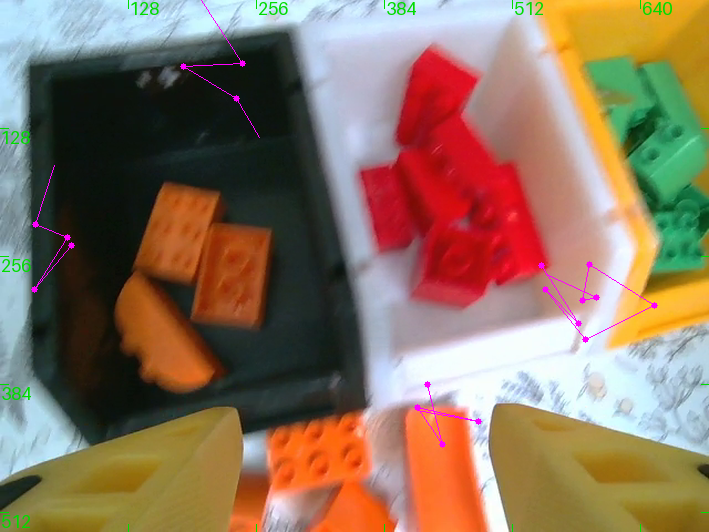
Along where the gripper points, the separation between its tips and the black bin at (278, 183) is 18.8cm.
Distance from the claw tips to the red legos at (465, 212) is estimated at 16.2cm.
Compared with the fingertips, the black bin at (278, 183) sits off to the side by 5.1cm to the left.
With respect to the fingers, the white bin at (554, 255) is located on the right.
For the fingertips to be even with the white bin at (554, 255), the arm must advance 13.4cm.
